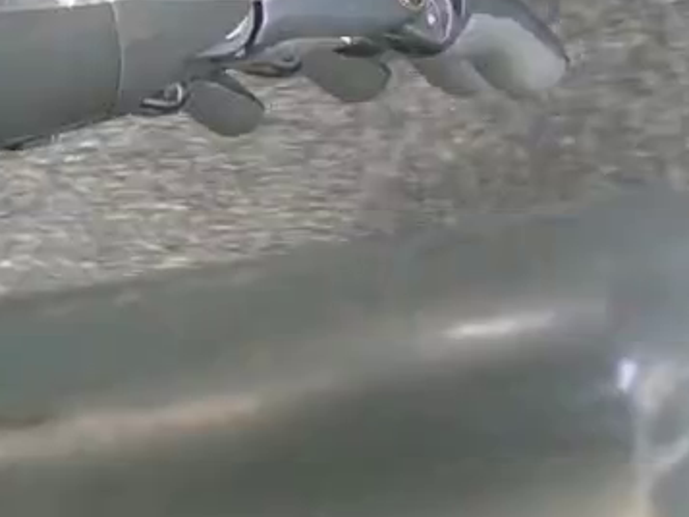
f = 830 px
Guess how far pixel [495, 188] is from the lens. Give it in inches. I'd estimate 24.5in.
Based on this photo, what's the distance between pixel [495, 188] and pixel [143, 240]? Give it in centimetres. About 32.2cm, straight-line.
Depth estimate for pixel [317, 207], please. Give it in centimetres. 68.0cm, roughly.
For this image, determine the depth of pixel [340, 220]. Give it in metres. Estimated at 0.675m.
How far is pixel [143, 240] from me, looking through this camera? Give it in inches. Approximately 29.6in.
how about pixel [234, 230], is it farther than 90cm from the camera nope
